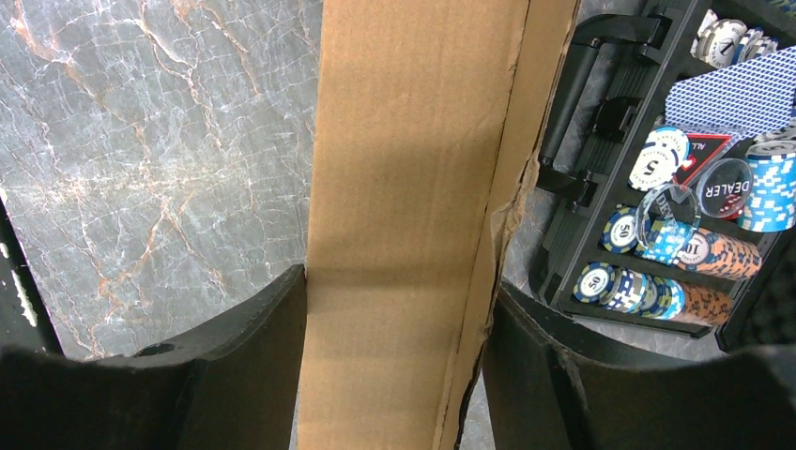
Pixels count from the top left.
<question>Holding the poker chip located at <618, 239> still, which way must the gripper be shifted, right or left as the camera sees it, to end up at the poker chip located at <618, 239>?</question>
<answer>right</answer>
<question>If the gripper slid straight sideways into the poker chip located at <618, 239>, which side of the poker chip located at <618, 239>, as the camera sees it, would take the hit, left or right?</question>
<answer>left</answer>
